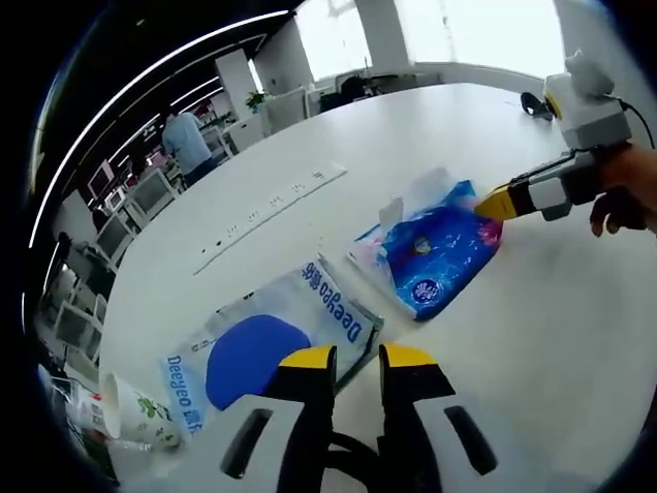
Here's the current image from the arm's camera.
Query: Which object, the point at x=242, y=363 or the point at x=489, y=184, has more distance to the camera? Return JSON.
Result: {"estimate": "point at x=489, y=184"}
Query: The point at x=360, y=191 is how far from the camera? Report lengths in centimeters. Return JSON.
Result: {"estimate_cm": 29.2}
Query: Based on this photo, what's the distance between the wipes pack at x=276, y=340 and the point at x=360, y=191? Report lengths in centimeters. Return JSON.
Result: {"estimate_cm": 21.7}
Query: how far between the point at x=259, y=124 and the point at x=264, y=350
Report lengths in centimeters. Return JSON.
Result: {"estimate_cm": 301.6}
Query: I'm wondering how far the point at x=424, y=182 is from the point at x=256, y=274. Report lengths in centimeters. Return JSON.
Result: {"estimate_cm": 20.4}
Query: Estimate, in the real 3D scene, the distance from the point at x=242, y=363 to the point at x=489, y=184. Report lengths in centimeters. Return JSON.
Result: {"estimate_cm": 34.7}
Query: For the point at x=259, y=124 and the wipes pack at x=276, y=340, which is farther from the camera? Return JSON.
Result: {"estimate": "point at x=259, y=124"}
